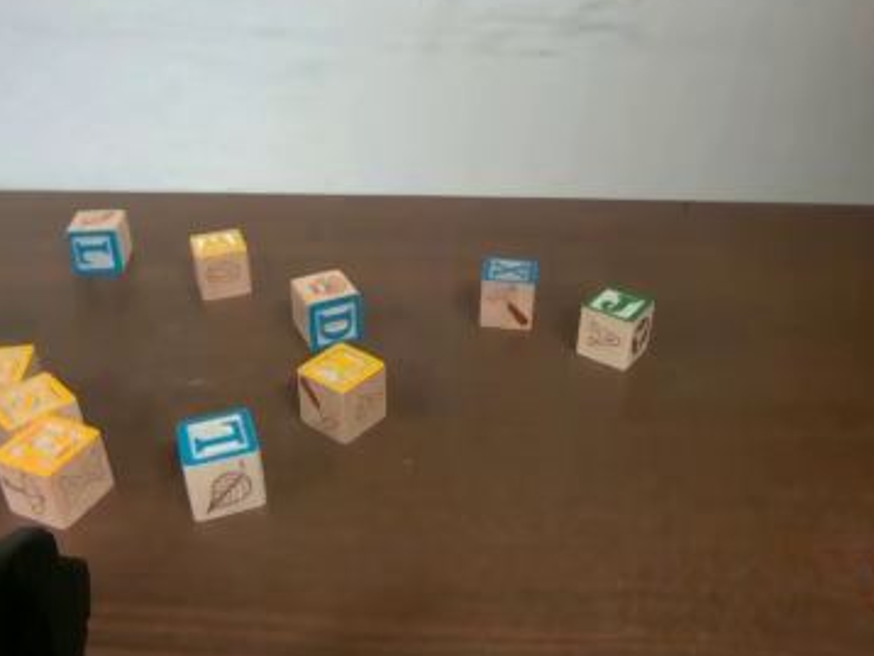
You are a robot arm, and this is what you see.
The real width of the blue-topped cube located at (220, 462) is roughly 3.0 centimetres.
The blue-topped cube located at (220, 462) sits 31.5 centimetres from the camera.
